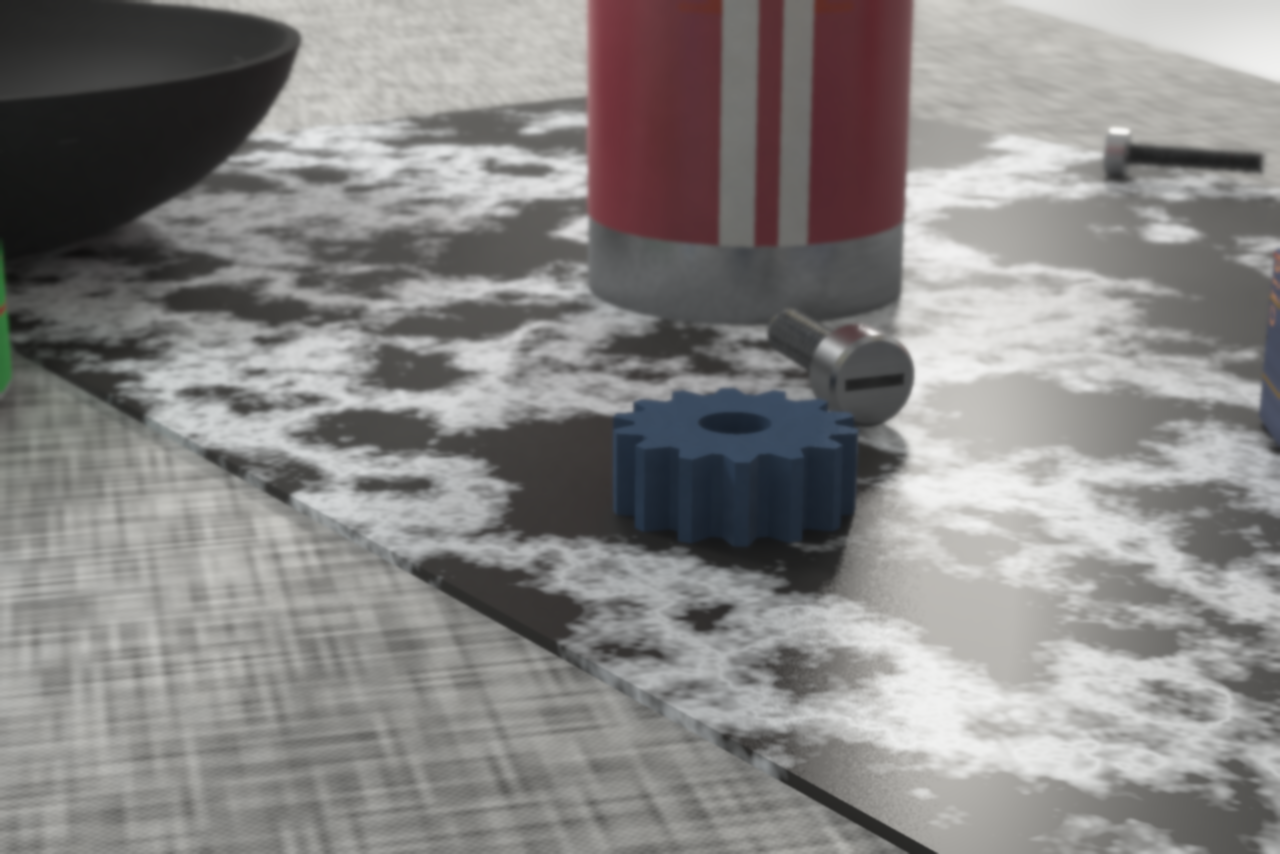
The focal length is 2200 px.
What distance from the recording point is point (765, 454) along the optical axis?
0.298 metres

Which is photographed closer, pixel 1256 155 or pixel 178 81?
pixel 178 81

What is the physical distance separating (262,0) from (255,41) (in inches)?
15.64

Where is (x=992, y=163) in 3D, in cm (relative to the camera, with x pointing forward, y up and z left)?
(55.8, 6.7, -8.9)

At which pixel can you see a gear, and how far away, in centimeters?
[734,465], 29.5 centimeters

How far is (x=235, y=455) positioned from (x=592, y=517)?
6.1cm

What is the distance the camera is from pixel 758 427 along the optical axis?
0.316 metres

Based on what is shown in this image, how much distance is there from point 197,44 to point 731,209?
0.182 meters

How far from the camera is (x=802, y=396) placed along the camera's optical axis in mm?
365

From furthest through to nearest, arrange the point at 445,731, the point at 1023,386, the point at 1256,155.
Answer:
the point at 1256,155 → the point at 1023,386 → the point at 445,731

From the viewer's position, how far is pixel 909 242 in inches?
18.63

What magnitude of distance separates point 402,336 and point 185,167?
0.076m

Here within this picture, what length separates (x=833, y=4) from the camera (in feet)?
1.287

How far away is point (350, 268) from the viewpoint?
449mm

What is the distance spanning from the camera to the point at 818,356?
348mm

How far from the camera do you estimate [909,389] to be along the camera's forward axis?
1.145 ft

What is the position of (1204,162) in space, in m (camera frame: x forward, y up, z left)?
(0.532, 0.064, -0.137)

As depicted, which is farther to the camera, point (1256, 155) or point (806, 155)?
point (1256, 155)
